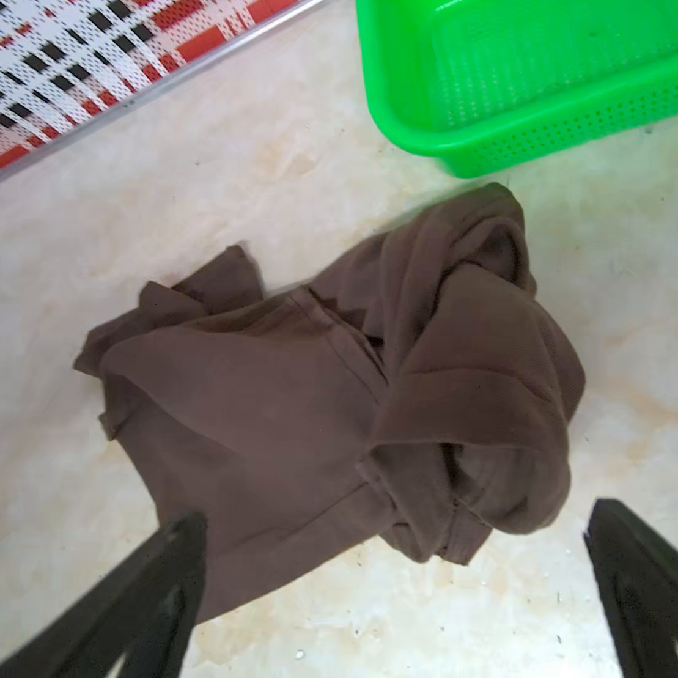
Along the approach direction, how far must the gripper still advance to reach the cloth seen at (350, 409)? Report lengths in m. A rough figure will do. Measured along the approach axis, the fingertips are short of the cloth by 0.14 meters.
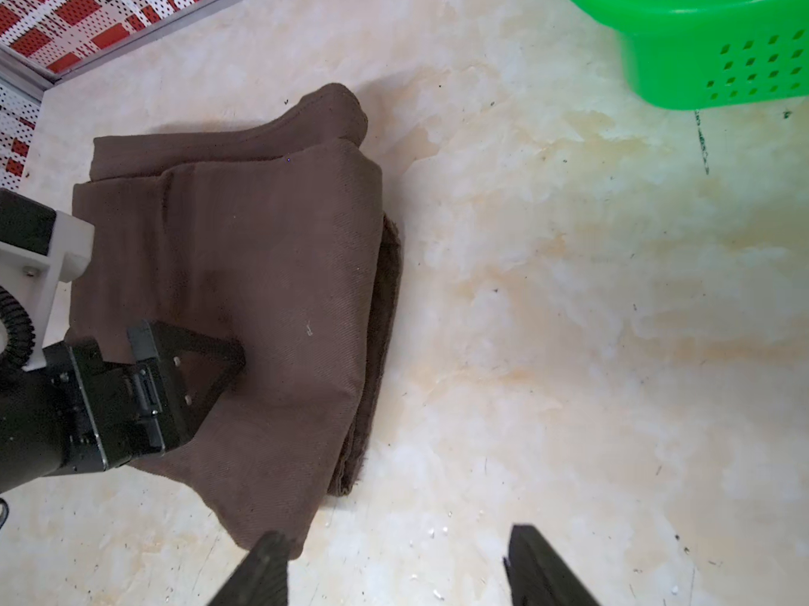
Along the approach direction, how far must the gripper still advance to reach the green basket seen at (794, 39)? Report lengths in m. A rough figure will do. Measured along the approach axis, the fingertips are short of the green basket by 0.13 meters.
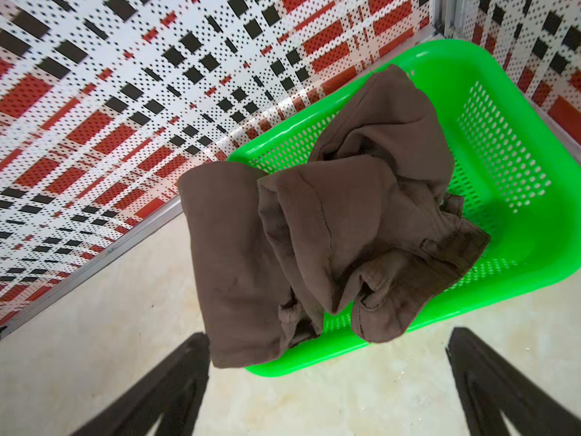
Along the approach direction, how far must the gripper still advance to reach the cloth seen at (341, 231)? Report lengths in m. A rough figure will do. Measured along the approach axis, the fingertips are short of the cloth seen at (341, 231) by 0.12 meters.
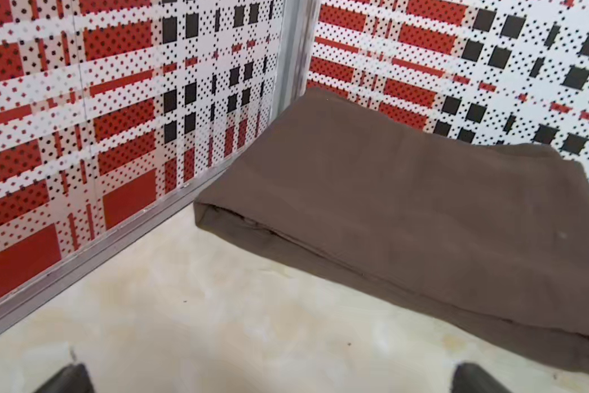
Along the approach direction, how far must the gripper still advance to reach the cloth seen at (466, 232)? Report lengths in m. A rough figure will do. Measured along the approach axis, the fingertips are short of the cloth by 0.21 meters.
